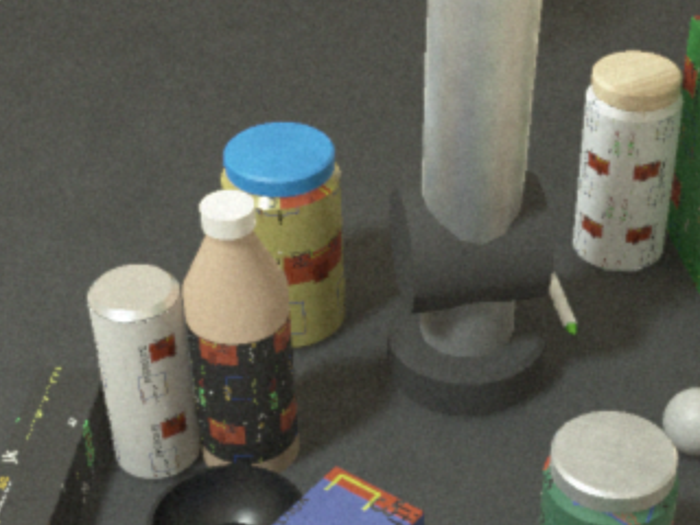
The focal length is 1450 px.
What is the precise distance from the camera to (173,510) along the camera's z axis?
85.4 cm

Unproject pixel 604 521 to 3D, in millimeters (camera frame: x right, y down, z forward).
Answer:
(133, 135, 745)

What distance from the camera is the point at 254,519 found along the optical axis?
2.836ft

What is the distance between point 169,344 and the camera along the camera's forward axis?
0.844 meters

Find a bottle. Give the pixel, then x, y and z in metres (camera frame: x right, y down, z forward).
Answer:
[241,342], at (-0.062, 0.046, 0.833)

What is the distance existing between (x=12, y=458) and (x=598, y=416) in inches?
13.69

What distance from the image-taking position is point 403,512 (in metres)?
0.773

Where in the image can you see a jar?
(626, 160)

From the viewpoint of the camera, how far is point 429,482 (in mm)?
894

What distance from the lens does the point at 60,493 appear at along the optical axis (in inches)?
32.98

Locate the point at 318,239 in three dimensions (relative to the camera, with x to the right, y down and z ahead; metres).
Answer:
(-0.021, -0.015, 0.952)

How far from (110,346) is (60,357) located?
0.175 m

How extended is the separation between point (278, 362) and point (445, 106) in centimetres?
17.9

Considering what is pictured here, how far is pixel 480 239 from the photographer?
878mm

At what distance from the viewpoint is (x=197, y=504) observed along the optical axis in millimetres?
864
